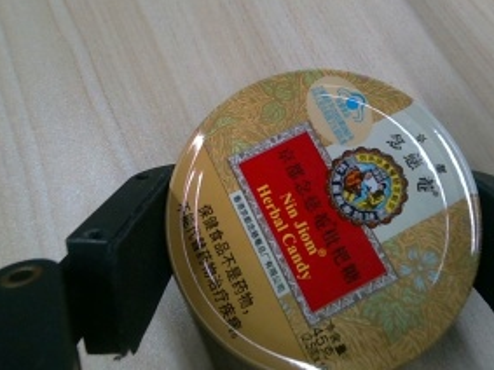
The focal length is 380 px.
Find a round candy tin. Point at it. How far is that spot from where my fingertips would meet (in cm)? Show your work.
Where the fingertips would meet: pixel (306, 182), depth ≈ 11.2 cm
Round candy tin: pixel (325, 222), depth ≈ 7.2 cm
Forward = object depth - fingertip depth = 7.2 - 11.2 = -4.0 cm
Right of the fingertips ≈ 0.0 cm
Down from the fingertips ≈ 0.5 cm
Straight-line distance = sqrt(forward^2 + right^2 + down^2) = sqrt((-4.0)^2 + 0.0^2 + 0.5^2) = 4.0 cm
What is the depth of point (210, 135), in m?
0.08
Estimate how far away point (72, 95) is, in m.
0.12
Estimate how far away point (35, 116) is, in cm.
12.0
